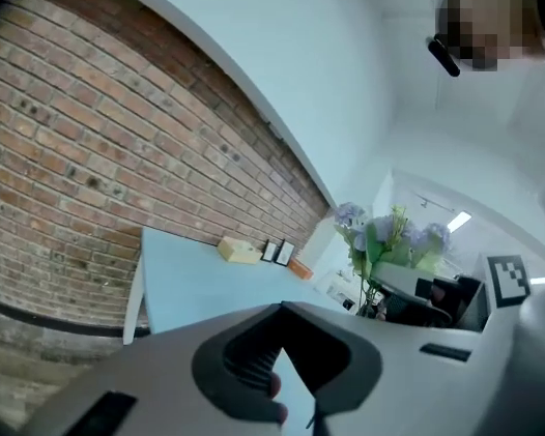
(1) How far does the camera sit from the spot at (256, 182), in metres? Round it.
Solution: 0.83
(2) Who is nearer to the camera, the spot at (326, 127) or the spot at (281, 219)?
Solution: spot at (326, 127)
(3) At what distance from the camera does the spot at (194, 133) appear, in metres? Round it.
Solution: 0.54
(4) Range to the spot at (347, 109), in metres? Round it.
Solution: 0.83
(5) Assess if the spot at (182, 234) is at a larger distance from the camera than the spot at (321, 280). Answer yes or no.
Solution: no
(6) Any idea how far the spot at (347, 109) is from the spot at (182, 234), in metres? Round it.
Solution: 1.19
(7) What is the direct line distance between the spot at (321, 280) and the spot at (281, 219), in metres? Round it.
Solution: 0.56
